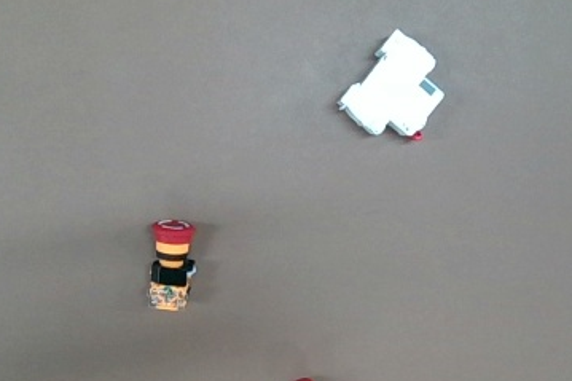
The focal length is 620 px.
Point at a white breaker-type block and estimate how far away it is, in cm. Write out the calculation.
Location: (397, 96)
Opposite edges: (367, 131), (427, 53)
Span in pixels = √((427 - 367)² + (131 - 53)²) = 98 px
True span ≈ 7.9 cm
Depth = focal length · true span / span in pixels = 620 · 7.9 / 98 = 50.0 cm
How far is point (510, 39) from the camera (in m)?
0.535
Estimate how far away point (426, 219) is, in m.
0.570
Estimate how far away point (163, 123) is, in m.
0.544
